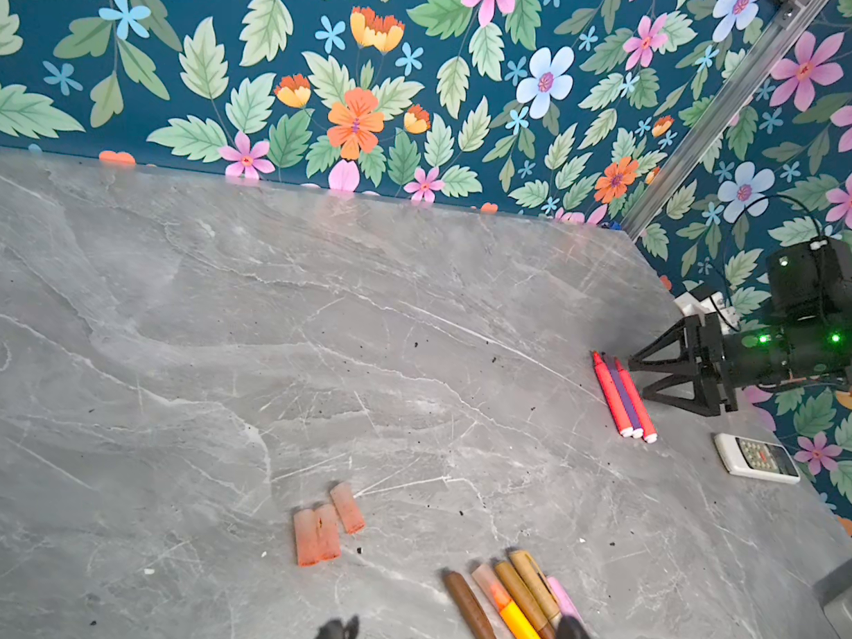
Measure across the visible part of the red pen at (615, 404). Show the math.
True size ≈ 11.7 cm
Opposite edges: (594, 351), (628, 437)
Size in pixels = sqrt((628 - 594)^2 + (437 - 351)^2) = 92 px
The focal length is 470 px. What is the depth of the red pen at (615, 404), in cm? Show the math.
Depth = focal length * true size / size in pixels = 470 * 11.7 / 92 = 59.8 cm
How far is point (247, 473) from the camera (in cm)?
36.2
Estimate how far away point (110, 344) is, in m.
0.375
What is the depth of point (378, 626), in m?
0.339
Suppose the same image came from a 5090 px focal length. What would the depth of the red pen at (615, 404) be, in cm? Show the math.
Depth = focal length * true size / size in pixels = 5090 * 11.7 / 92 = 647.3 cm
